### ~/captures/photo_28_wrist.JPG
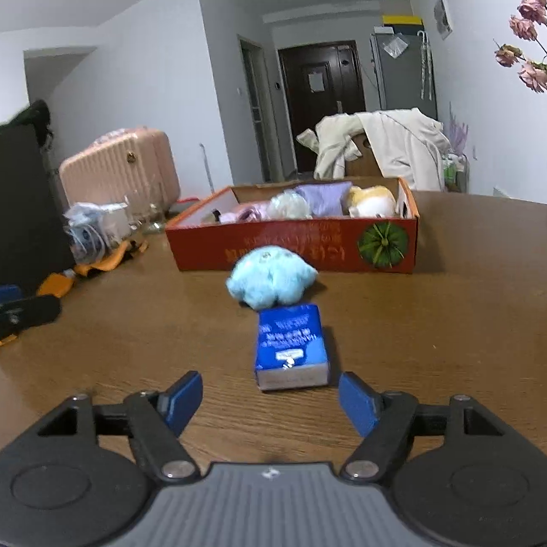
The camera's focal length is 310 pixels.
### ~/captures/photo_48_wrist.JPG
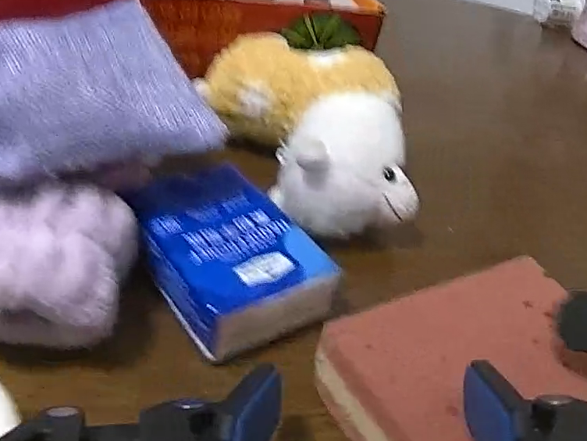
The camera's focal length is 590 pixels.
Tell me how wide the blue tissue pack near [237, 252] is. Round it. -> 6 cm
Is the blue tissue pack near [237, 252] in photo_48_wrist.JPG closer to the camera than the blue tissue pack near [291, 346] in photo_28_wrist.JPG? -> yes
